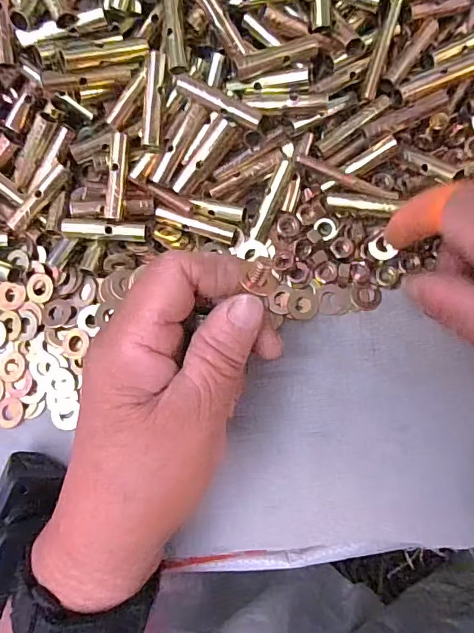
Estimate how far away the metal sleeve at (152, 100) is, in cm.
23.0
